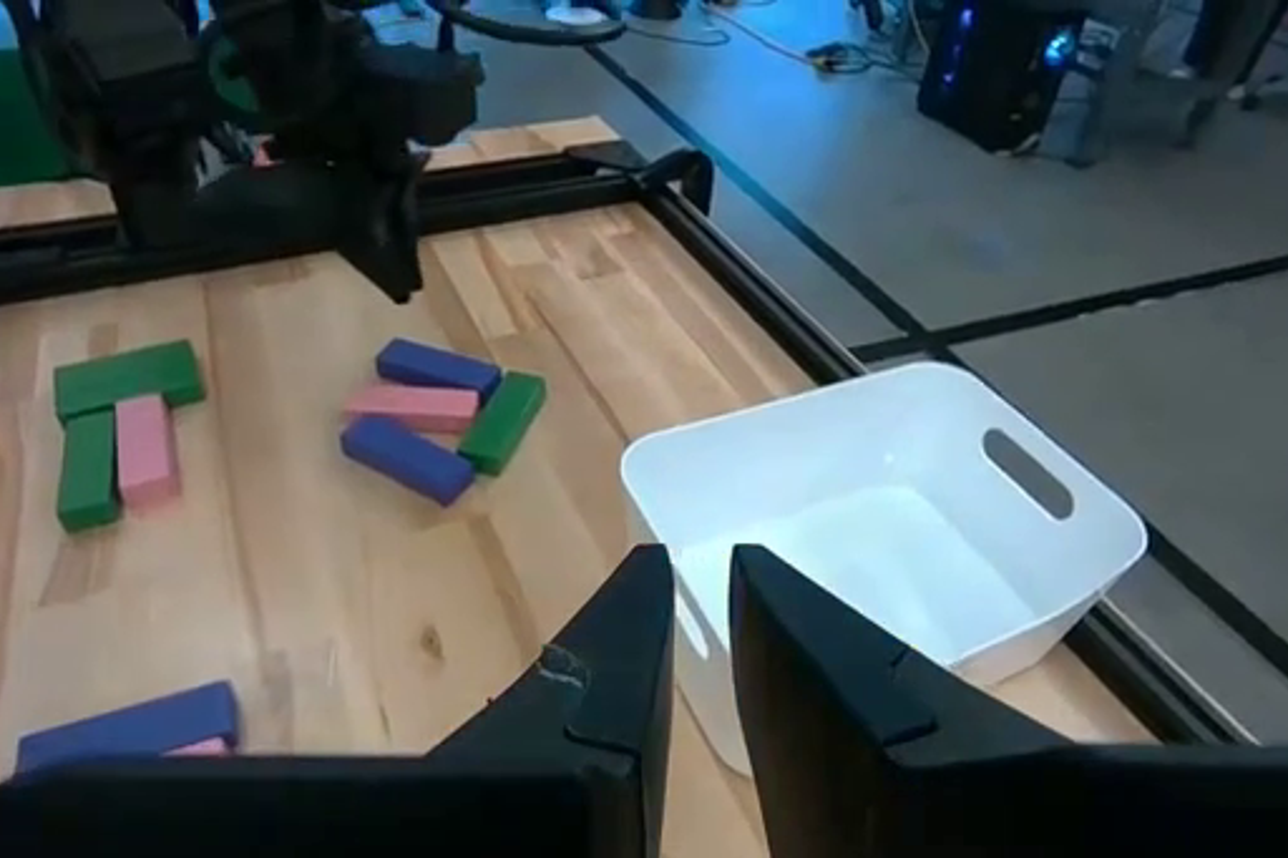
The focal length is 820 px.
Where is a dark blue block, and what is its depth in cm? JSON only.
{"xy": [184, 718], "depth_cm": 32.2}
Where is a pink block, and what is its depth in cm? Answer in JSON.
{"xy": [147, 441], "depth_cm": 43.5}
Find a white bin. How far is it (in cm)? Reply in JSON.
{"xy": [846, 476], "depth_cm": 43.9}
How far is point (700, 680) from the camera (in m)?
0.326
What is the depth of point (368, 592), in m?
0.389
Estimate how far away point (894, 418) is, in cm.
42.5
